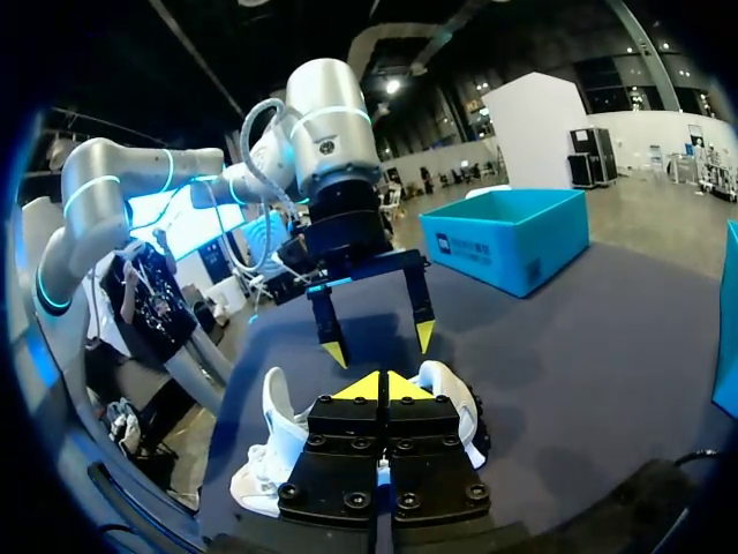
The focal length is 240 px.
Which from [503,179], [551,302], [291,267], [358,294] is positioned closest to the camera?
[551,302]

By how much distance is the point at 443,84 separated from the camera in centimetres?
556.5

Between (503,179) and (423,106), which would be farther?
(423,106)

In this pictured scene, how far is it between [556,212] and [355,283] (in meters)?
0.607

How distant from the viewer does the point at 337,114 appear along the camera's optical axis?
20.3 cm

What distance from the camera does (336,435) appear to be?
71 millimetres

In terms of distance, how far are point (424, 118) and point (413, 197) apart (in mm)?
2845

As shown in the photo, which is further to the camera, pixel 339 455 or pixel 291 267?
pixel 291 267

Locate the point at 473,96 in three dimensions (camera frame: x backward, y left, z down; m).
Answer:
(-5.228, -2.602, -5.527)

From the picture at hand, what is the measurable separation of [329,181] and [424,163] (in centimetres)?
794.5

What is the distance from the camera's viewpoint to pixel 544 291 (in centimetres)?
38.6

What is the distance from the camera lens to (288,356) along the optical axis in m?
0.503

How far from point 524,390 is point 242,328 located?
3606mm

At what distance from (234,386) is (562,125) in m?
6.351

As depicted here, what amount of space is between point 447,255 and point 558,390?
44.4 cm

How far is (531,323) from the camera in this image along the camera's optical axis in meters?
0.333

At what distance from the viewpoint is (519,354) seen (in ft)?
0.957

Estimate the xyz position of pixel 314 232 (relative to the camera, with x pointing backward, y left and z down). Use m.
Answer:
(-0.205, 0.063, -0.045)

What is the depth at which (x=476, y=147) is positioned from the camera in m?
6.163

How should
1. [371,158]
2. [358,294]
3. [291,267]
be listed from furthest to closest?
[291,267] → [358,294] → [371,158]

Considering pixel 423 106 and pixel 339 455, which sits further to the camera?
pixel 423 106

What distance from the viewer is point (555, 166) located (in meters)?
4.049

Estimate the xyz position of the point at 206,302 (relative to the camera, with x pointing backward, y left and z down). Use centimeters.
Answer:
(-327.3, 298.9, 32.0)
